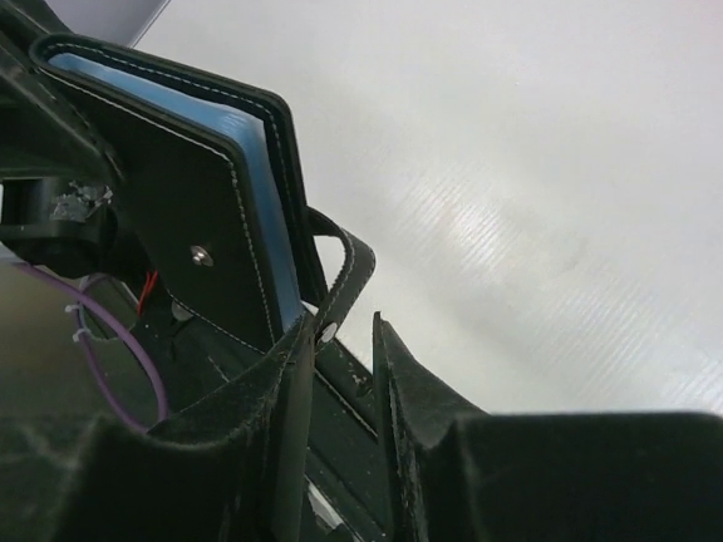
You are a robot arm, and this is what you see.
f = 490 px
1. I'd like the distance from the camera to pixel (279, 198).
The distance between the lens and pixel (279, 198) is 12.9 cm.
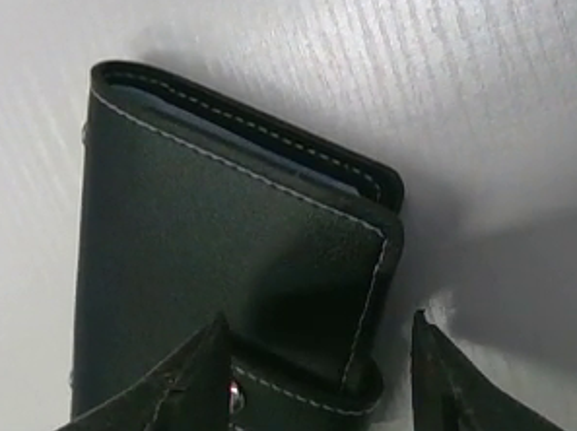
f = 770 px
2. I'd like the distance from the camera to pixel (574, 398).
The distance between the lens and pixel (574, 398) is 14.0 cm.
